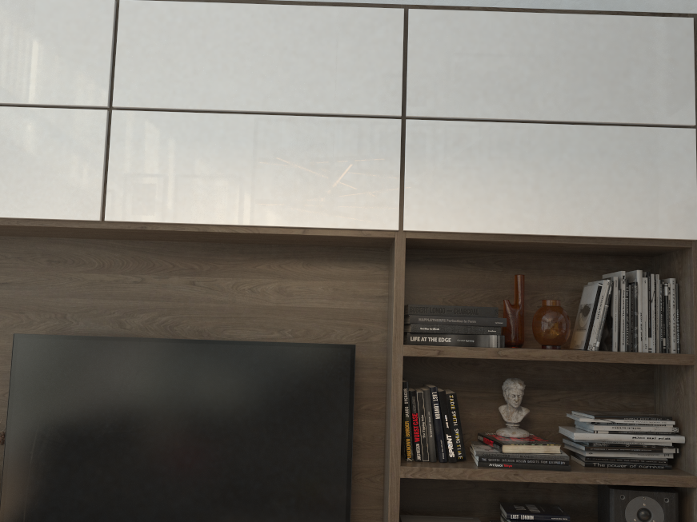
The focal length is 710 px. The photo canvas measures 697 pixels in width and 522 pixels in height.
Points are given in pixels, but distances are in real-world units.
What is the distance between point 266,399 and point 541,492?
3.50 ft

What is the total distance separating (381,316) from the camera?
267 centimetres

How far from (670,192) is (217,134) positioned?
1539mm

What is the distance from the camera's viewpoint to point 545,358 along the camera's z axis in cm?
235

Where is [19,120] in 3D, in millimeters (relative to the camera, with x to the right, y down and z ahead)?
(-1115, -478, 2400)

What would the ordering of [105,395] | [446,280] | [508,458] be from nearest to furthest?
[508,458], [105,395], [446,280]

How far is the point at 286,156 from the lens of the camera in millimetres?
2395

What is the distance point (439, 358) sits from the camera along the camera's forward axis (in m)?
2.66

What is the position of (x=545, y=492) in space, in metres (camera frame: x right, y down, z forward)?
(0.72, 0.85, 2.61)

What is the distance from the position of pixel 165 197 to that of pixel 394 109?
83 centimetres

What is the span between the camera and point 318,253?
2.69 metres

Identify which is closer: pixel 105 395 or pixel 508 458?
pixel 508 458

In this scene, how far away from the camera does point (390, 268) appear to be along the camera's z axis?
256cm

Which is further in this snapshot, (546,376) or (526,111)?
(546,376)

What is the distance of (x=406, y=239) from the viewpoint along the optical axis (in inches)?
95.2

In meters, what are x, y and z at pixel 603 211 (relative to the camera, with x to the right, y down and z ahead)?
(0.86, -0.17, 2.38)

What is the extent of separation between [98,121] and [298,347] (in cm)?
104

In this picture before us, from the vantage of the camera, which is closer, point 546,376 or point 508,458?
point 508,458

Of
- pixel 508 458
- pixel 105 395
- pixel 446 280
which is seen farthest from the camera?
pixel 446 280

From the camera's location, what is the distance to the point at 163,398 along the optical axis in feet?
8.22

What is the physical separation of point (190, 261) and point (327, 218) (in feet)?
2.08

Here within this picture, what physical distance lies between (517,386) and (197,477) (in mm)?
1166

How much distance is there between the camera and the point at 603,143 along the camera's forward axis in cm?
240
